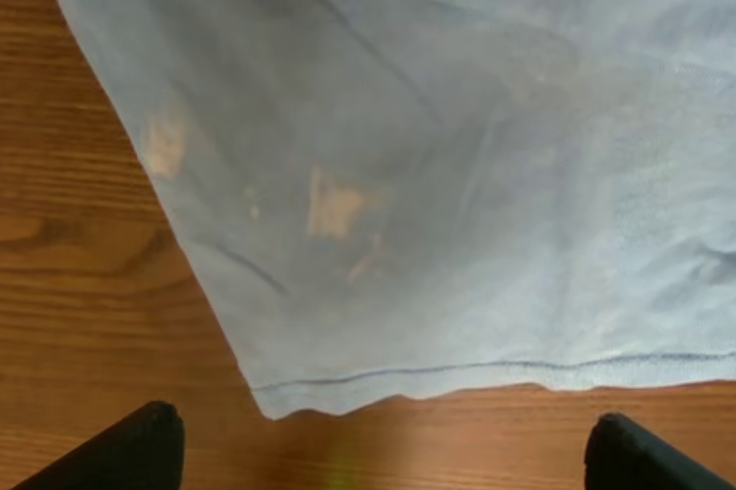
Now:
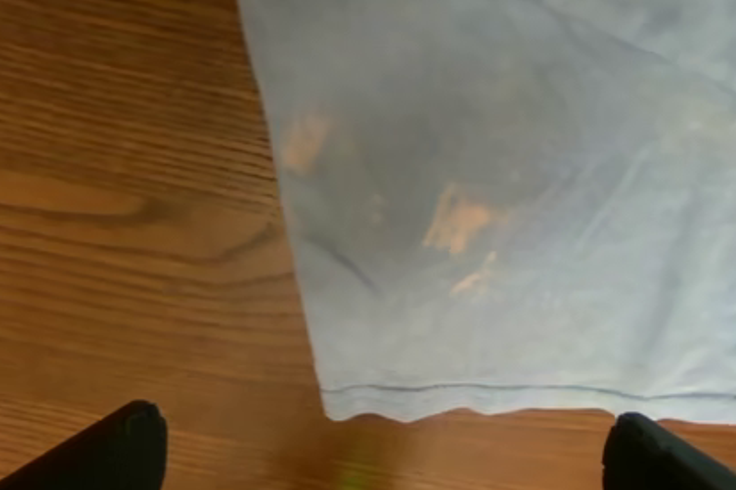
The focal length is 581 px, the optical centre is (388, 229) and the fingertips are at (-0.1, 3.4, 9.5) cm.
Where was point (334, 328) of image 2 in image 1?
[247, 326]
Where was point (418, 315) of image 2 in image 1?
[324, 305]
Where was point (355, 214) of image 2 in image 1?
[234, 211]
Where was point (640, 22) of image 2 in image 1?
out of view
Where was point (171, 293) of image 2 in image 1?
[90, 308]
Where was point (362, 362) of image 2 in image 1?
[284, 358]
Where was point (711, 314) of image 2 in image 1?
[617, 271]
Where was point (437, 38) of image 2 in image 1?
[260, 26]
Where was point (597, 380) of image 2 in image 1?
[519, 353]
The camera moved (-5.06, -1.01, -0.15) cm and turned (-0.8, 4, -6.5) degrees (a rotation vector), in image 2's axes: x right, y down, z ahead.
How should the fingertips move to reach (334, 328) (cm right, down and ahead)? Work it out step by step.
Same point in image 1: (247, 326)
Lens distortion: small
Corrected for the turn = (247, 326) rotated by (0.8, -4, 6.5) degrees = (194, 300)
Parallax in x = 194 - 334 = -140 px
Pixels from centre = 194 - 388 = -194 px
Depth = (focal length × move right - pixels from centre × move ahead) / parallax = (581 × (-5.06) - (-194) × (-0.15)) / (-140) = (-2939.86 - 29.1) / (-140) = -2968.96 / (-140) = 21.2 cm
Right of the camera = (x - centre x) × depth / focal length = (334 - 388) × 21.2 / 581 = -2.0 cm
Down from the camera = (y - centre y) × depth / focal length = (328 - 229) × 21.2 / 581 = 3.6 cm
From the fingertips = (right, down, depth) - fingertips = (-2.0, 3.6, 21.2) - (-0.1, 3.4, 9.5) = (-1.9, 0.2, 11.7) cm
Is that point where the fingertips would close? no
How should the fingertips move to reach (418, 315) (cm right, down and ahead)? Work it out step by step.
Same point in image 1: (324, 305)
Lens distortion: small
Corrected for the turn = (324, 305) rotated by (0.8, -4, 6.5) degrees = (275, 287)
Parallax in x = 275 - 418 = -143 px
Pixels from centre = 275 - 388 = -113 px
Depth = (focal length × move right - pixels from centre × move ahead) / parallax = (581 × (-5.06) - (-113) × (-0.15)) / (-143) = (-2939.86 - 16.95) / (-143) = -2956.81 / (-143) = 20.7 cm
Right of the camera = (x - centre x) × depth / focal length = (418 - 388) × 20.7 / 581 = 1.1 cm
Down from the camera = (y - centre y) × depth / focal length = (315 - 229) × 20.7 / 581 = 3.1 cm
From the fingertips = (right, down, depth) - fingertips = (1.1, 3.1, 20.7) - (-0.1, 3.4, 9.5) = (1.2, -0.3, 11.2) cm
Is that point where the fingertips would close? no
